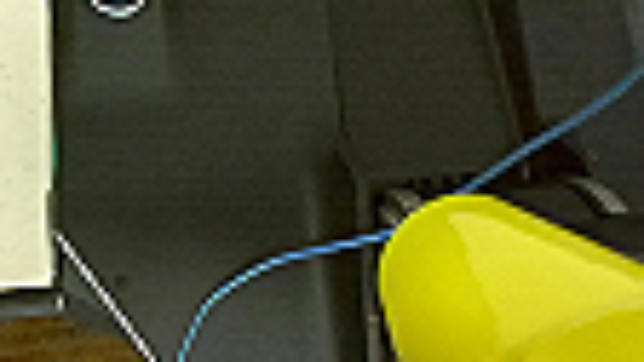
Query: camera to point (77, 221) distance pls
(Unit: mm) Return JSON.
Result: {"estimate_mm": 378}
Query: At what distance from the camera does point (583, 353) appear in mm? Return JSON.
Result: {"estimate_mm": 133}
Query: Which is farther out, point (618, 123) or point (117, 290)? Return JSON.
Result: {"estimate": "point (618, 123)"}
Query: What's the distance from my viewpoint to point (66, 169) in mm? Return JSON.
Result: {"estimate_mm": 382}
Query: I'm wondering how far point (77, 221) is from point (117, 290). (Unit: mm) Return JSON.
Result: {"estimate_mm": 58}
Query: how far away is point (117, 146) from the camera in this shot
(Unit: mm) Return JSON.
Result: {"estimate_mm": 393}
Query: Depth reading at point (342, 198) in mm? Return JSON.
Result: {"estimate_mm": 403}
